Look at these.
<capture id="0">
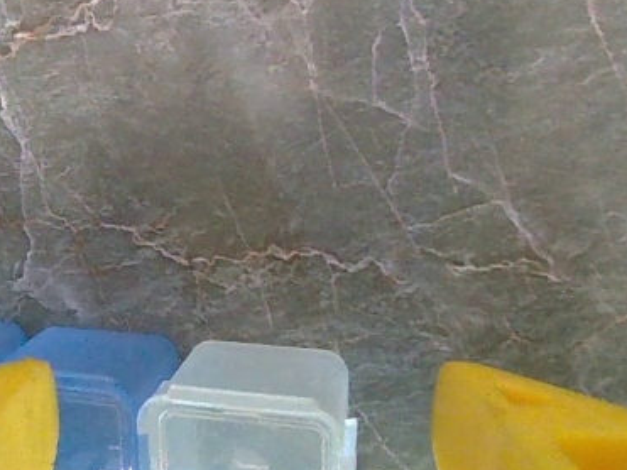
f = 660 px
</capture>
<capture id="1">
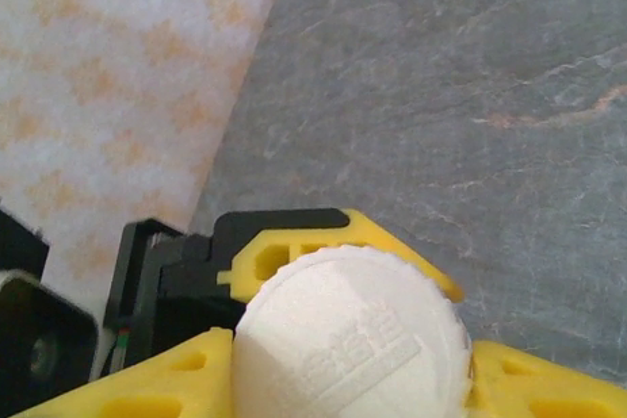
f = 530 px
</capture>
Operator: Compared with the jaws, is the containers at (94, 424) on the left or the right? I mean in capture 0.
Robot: Should be left.
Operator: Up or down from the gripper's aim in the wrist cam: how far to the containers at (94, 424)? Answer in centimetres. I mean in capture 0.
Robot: Jog 0.6 centimeters down.
